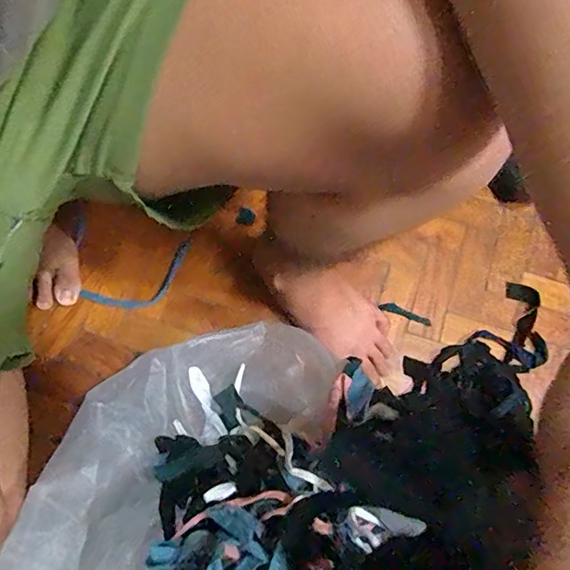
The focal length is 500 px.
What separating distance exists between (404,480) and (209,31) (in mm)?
376

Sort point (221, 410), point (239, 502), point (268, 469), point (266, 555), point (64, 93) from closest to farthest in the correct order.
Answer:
point (64, 93), point (266, 555), point (239, 502), point (268, 469), point (221, 410)

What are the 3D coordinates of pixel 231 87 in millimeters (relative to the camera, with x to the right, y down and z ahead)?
(-28, -104, 262)

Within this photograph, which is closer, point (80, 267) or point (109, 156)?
point (109, 156)

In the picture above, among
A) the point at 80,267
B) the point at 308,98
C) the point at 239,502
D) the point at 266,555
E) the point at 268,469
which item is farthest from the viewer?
the point at 80,267

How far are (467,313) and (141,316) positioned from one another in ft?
1.449

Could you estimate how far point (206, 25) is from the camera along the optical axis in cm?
25.8

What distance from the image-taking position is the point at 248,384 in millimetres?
517

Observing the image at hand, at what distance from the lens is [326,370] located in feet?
1.635

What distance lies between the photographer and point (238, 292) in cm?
66.6

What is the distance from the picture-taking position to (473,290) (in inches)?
27.34

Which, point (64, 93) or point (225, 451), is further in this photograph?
point (225, 451)

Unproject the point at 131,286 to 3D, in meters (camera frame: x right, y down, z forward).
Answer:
(-0.209, 0.002, 0.675)

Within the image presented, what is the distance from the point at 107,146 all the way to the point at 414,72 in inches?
8.71

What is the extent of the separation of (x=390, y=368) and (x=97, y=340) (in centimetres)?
38.4

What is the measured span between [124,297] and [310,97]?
49.7 cm

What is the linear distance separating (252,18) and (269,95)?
0.120ft

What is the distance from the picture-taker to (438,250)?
0.706m

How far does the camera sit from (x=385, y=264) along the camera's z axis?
695 millimetres

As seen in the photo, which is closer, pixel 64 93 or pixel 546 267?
pixel 64 93

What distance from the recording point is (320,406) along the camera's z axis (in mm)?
495

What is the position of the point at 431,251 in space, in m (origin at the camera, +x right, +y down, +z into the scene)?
(0.208, -0.047, 0.704)

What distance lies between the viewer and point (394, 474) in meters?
0.433
